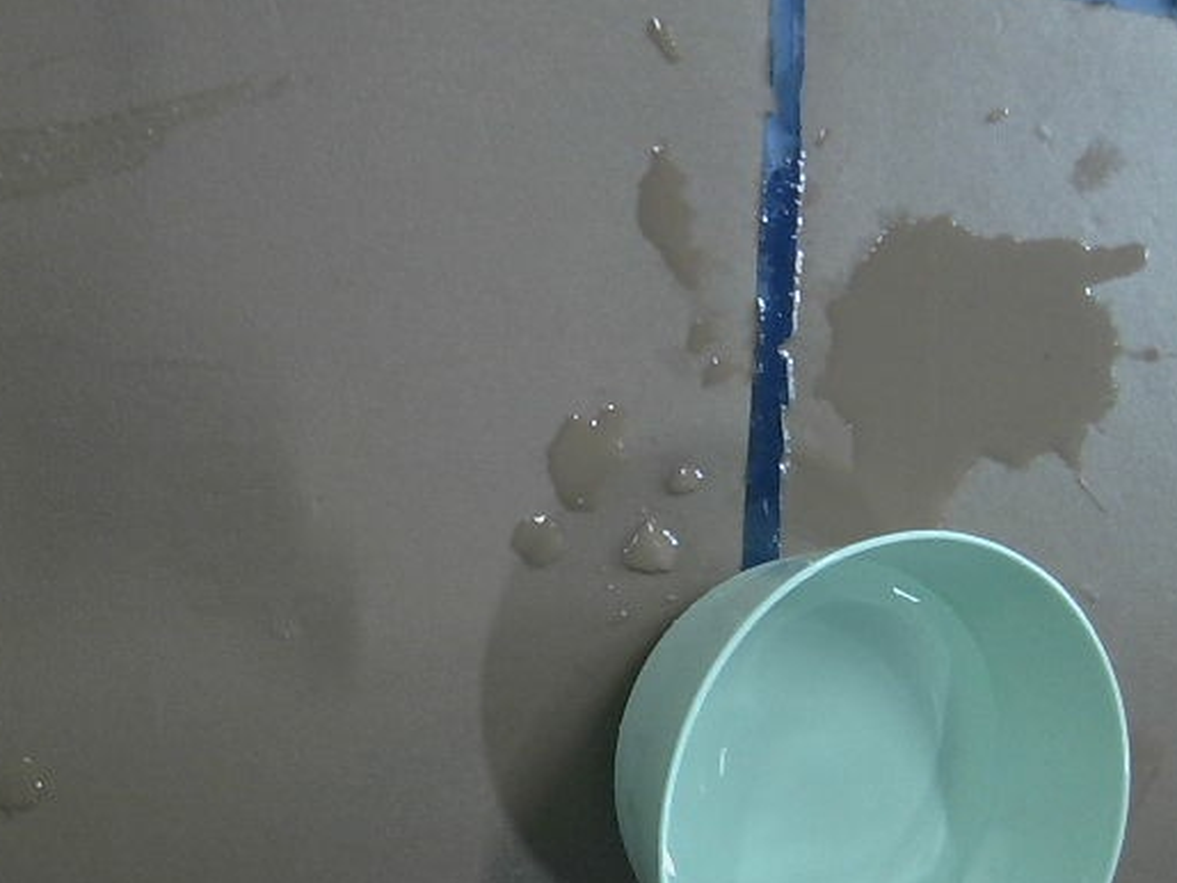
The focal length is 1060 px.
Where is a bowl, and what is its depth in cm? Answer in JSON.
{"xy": [871, 756], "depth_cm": 25.9}
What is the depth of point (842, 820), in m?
0.258
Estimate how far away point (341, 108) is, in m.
0.221
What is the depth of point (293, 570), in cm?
22.3
